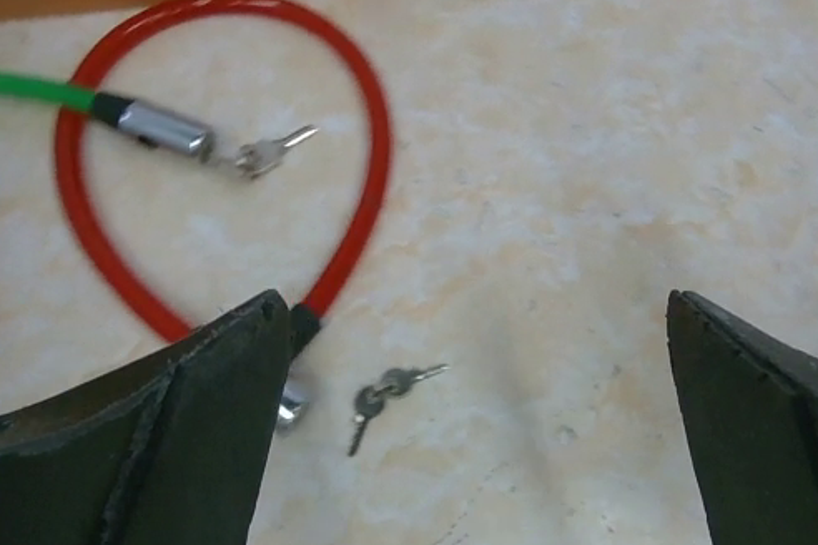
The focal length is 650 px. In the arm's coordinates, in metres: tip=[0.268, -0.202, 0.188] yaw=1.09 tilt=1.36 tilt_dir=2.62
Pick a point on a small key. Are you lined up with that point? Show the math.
Small key: at (369, 402)
Going straight down, the gripper lands at: (420, 438)
Error right in the picture ≈ -0.024 m
Error up in the picture ≈ 0.014 m
Picture right, in the arm's axes = (cos(yaw), sin(yaw)) = (cos(1.09), sin(1.09)) = (0.462, 0.887)
Picture up, in the arm's axes = (-sin(yaw), cos(yaw)) = (-0.887, 0.462)
Move = error right × picture right + error up × picture up = -0.024 × (0.462, 0.887) + 0.014 × (-0.887, 0.462) = (-0.024, -0.015) m
New position = tip + move = (0.268, -0.202) + (-0.024, -0.015) = (0.244, -0.217) m
Length of the move = √((-0.024)² + (-0.015)²) = 0.028 m
Lined up (within 0.02 m)? 0.028 ≥ 0.02, so no
